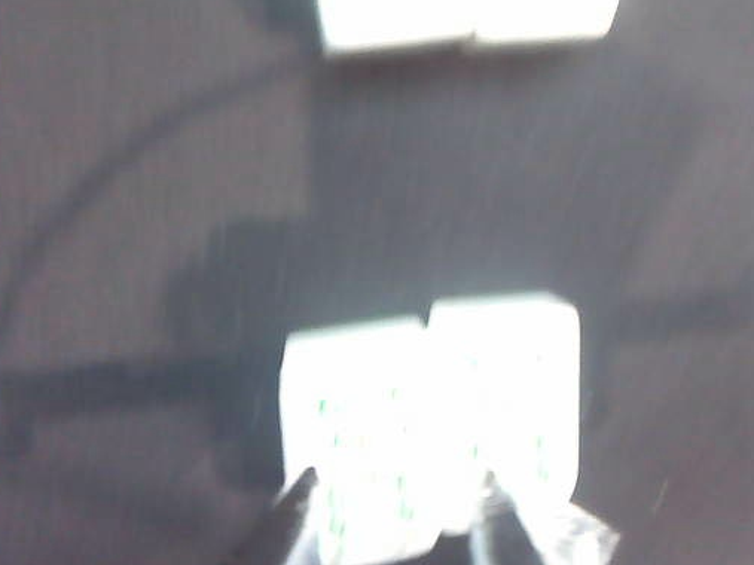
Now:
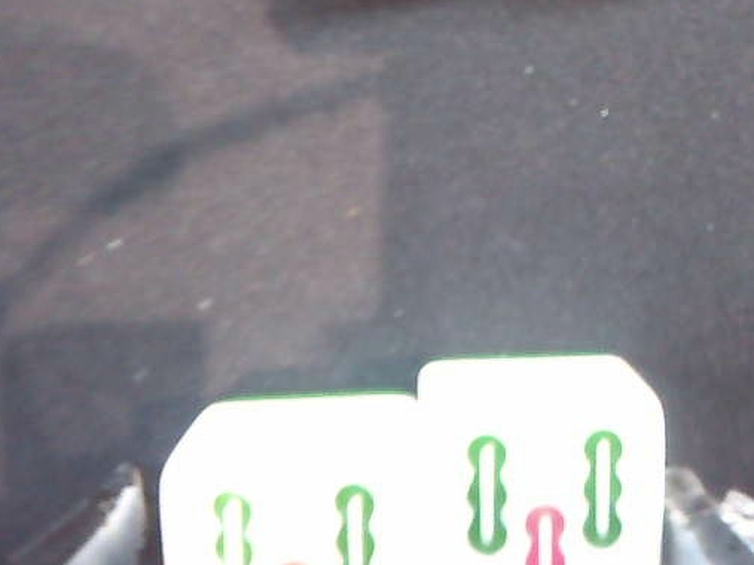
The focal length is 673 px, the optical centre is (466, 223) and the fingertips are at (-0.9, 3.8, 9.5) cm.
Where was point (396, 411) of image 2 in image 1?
[416, 338]
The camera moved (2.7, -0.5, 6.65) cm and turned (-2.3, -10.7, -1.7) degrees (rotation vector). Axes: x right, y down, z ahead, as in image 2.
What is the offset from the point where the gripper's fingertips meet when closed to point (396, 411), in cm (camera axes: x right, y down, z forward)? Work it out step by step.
Match in image 1: (416, 338)
Lens distortion: small
With the camera's turn undone = (416, 338) rotated by (2.3, 10.7, 1.7) degrees = (539, 311)
Shift in x = 539 - 396 = 143 px
Pixels from centre = 539 - 466 = 73 px
Depth = (focal length * move right - pixels from centre * move ahead) / shift = (673 * 2.7 - 73 * 6.65) / 143 = (1817.1 - 485.45) / 143 = 1331.65 / 143 = 9.3 cm
Right of the camera = (x - centre x) * depth / focal length = (396 - 466) * 9.3 / 673 = -1.0 cm
Down from the camera = (y - centre y) * depth / focal length = (411 - 223) * 9.3 / 673 = 2.6 cm
Offset = (right, down, depth) - fingertips = (-1.0, 2.6, 9.3) - (-0.9, 3.8, 9.5) = (-0.1, -1.2, -0.2) cm
If I closed now, would that point be between the fingertips? maybe
